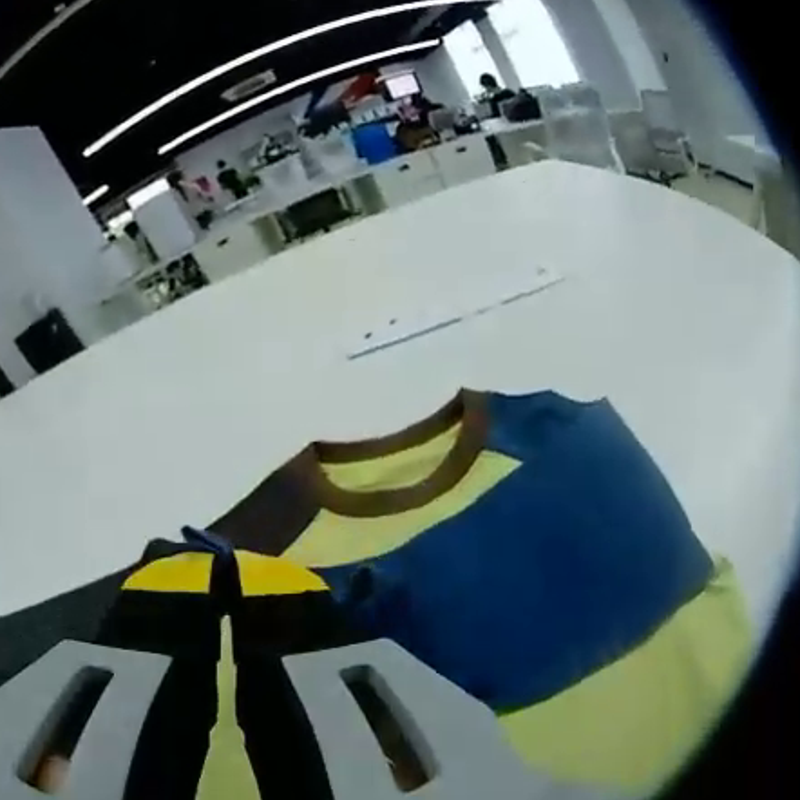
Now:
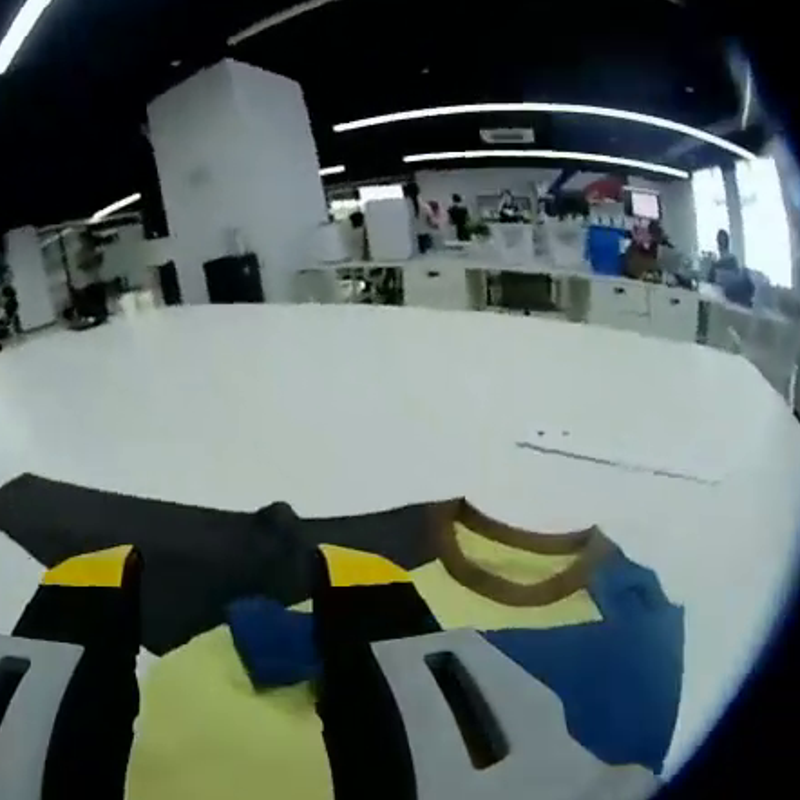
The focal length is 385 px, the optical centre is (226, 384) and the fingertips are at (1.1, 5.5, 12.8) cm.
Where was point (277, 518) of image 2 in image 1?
[164, 552]
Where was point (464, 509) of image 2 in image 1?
[322, 450]
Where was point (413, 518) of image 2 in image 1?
[280, 484]
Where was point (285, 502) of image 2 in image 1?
[163, 536]
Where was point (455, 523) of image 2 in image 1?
[321, 466]
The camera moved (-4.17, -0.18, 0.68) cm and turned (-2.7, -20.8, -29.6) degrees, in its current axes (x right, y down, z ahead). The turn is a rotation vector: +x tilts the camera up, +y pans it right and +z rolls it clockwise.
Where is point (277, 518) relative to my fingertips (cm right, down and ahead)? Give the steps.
In image 1: (164, 552)
Lens distortion: too large to triangulate
Depth by eye ≈ 27.0 cm
Right of the camera ≈ 3.8 cm
Down from the camera ≈ 9.9 cm
Offset = (right, down, depth) - fingertips = (3.8, 9.9, 27.0) - (1.1, 5.5, 12.8) = (2.7, 4.4, 14.2) cm
Between the fingers? no
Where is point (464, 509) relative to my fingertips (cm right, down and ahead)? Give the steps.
In image 1: (322, 450)
Lens distortion: too large to triangulate
Depth by eye ≈ 23.3 cm
Right of the camera ≈ 17.5 cm
Down from the camera ≈ 9.2 cm
Offset = (right, down, depth) - fingertips = (17.5, 9.2, 23.3) - (1.1, 5.5, 12.8) = (16.4, 3.7, 10.5) cm
Between the fingers? no
